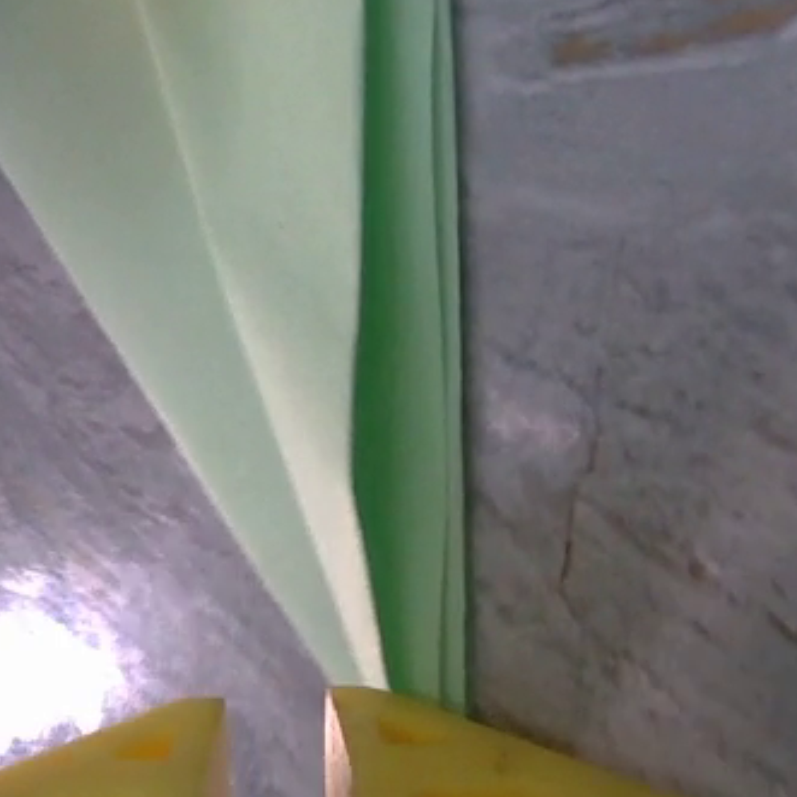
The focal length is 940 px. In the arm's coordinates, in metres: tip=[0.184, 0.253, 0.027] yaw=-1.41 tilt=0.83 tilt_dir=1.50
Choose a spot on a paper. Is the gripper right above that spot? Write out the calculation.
Paper: at (145, 20)
Spot straight below the gripper: (369, 681)
Gap right in the image: about -0.032 m
Gap up in the image: about 0.070 m
Image right, in the arm's axes = (cos(yaw), sin(yaw)) = (cos(-1.41), sin(-1.41)) = (0.160, -0.987)
Image up, in the arm's axes = (-sin(yaw), cos(yaw)) = (0.987, 0.160)
Move = gap right * image right + gap up * image up = -0.032 * (0.160, -0.987) + 0.070 * (0.987, 0.160) = (0.064, 0.043) m
Goal = tip + move = (0.184, 0.253) + (0.064, 0.043) = (0.248, 0.296) m
Length of the move = sqrt(0.064^2 + 0.043^2) = 0.077 m
Lined up (within 0.02 m)? 0.077 >= 0.02, so no
